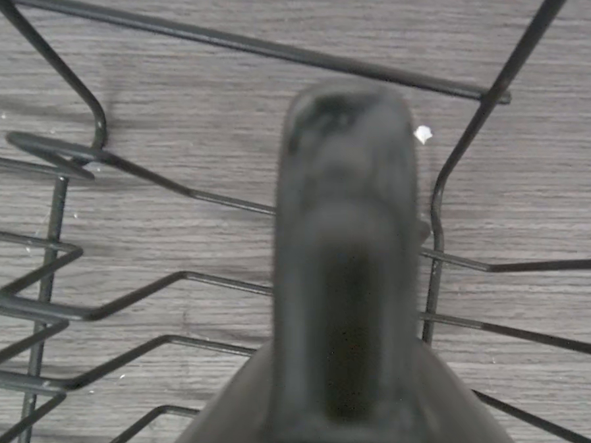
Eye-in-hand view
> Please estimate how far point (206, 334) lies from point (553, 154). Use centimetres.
17.4 cm
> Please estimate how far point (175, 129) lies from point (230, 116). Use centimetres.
2.4 cm
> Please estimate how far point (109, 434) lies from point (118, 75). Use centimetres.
14.3 cm
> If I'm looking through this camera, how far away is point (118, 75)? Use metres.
0.209 m
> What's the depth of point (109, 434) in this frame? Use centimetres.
18.9 cm
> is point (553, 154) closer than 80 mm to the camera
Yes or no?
no
